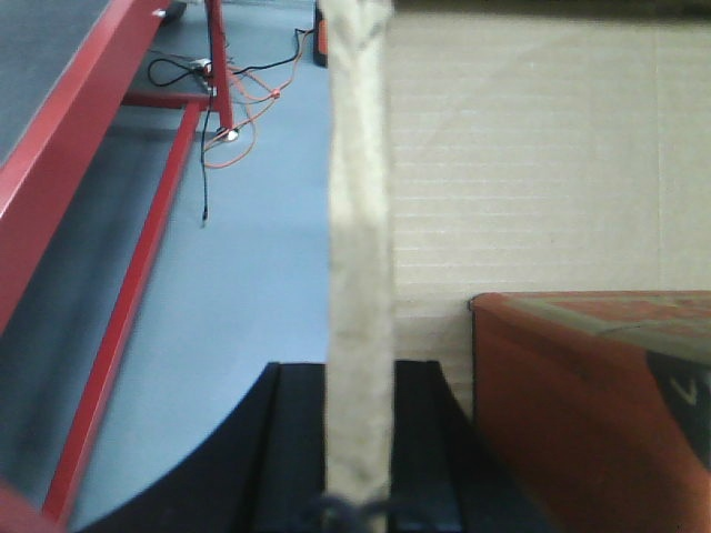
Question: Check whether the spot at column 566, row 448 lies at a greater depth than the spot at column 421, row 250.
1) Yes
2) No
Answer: 2

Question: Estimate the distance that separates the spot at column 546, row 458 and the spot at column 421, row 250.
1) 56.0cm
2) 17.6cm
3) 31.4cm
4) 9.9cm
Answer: 4

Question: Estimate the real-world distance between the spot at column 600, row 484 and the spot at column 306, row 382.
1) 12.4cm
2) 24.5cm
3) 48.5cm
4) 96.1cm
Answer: 1

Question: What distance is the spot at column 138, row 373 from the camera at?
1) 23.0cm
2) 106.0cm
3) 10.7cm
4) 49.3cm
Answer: 2

